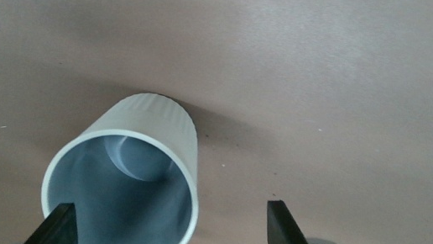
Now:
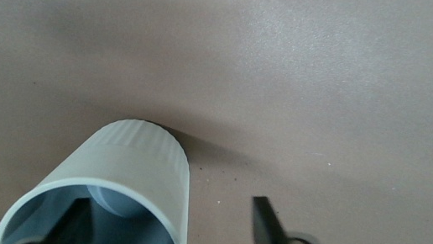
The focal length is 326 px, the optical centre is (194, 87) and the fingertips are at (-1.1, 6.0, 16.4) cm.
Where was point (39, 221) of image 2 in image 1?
[71, 181]
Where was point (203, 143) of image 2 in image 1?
[209, 113]
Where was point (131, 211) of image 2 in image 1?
[147, 174]
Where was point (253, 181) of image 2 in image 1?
[253, 147]
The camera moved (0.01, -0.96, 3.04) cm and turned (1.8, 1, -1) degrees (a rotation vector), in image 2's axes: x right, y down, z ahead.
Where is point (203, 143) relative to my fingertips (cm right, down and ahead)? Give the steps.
Same point in image 1: (209, 113)
Lens distortion: small
Corrected for the turn = (209, 113) rotated by (-1.8, -1, 1) degrees = (203, 124)
Parallax in y = 124 - 143 = -19 px
Pixels from centre = 124 - 87 = 37 px
Depth = (focal length * move down - pixels from centre * move ahead) / parallax = (326 * (-0.96) - 37 * 3.04) / (-19) = (-312.96 - 112.48) / (-19) = -425.44 / (-19) = 22.4 cm
Right of the camera = (x - centre x) * depth / focal length = (203 - 194) * 22.4 / 326 = 0.6 cm
Down from the camera = (y - centre y) * depth / focal length = (143 - 87) * 22.4 / 326 = 3.8 cm
Offset = (right, down, depth) - fingertips = (0.6, 3.8, 22.4) - (-1.1, 6.0, 16.4) = (1.7, -2.2, 6.0) cm
Between the fingers? no
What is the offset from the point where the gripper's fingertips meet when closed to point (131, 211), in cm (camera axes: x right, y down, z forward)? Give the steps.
Same point in image 1: (147, 174)
Lens distortion: small
Corrected for the turn = (147, 174) rotated by (-1.8, -1, 1) degrees = (139, 184)
Parallax in y = 184 - 211 = -27 px
Pixels from centre = 184 - 87 = 97 px
Depth = (focal length * move down - pixels from centre * move ahead) / parallax = (326 * (-0.96) - 97 * 3.04) / (-27) = (-312.96 - 294.88) / (-27) = -607.84 / (-27) = 22.5 cm
Right of the camera = (x - centre x) * depth / focal length = (131 - 194) * 22.5 / 326 = -4.3 cm
Down from the camera = (y - centre y) * depth / focal length = (211 - 87) * 22.5 / 326 = 8.6 cm
Offset = (right, down, depth) - fingertips = (-4.3, 8.6, 22.5) - (-1.1, 6.0, 16.4) = (-3.2, 2.6, 6.1) cm
Between the fingers? no
